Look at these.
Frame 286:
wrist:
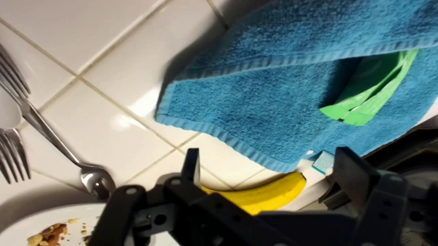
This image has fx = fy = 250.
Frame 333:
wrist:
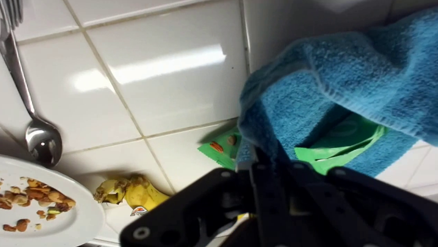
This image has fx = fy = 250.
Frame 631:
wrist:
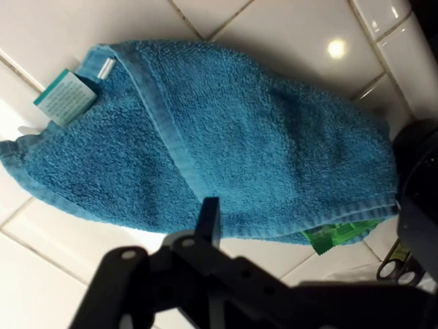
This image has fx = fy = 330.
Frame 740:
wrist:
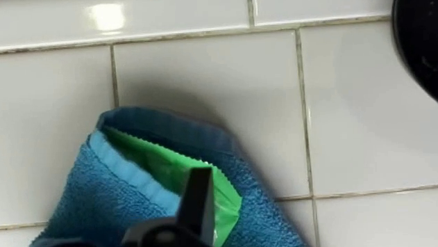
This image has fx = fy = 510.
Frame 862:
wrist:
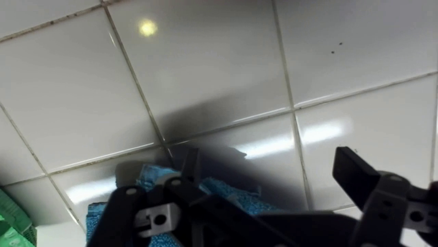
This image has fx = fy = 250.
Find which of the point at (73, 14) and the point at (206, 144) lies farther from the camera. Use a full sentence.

Of the point at (73, 14) and the point at (206, 144), the more distant from the viewpoint is the point at (206, 144).

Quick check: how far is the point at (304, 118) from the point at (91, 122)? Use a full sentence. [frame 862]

A straight line from the point at (304, 118) to the point at (91, 122) would be 18cm long.

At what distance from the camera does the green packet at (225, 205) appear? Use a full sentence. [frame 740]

The distance between the lens and the green packet at (225, 205) is 28cm.

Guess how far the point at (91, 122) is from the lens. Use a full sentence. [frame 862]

The camera sees the point at (91, 122) at a depth of 21cm.

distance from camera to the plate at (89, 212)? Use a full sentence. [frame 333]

The camera is separated from the plate at (89, 212) by 30cm.

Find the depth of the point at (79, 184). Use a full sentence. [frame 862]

The photo places the point at (79, 184) at a depth of 23cm.

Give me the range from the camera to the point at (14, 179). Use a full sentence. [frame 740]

Seen from the camera, the point at (14, 179) lies at a depth of 31cm.

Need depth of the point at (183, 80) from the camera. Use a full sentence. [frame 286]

Along the camera's viewing axis, the point at (183, 80) is 19cm out.

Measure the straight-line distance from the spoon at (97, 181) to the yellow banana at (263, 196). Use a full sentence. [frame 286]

The estimated distance from the yellow banana at (263, 196) to the spoon at (97, 181) is 20cm.

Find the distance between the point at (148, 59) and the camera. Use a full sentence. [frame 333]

The estimated depth of the point at (148, 59) from the camera is 20cm.

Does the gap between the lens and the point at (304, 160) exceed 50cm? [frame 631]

No.

